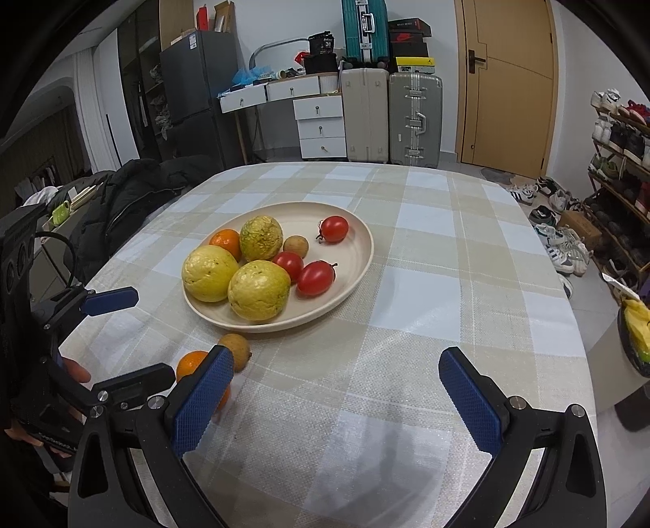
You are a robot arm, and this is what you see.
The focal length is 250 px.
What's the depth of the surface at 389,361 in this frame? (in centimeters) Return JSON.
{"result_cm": 17.6}
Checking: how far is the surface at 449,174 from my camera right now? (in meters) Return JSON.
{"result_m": 0.445}
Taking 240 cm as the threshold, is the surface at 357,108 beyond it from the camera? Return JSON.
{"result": false}
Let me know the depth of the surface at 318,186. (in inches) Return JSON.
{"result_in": 16.5}
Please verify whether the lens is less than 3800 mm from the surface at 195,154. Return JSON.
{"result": true}
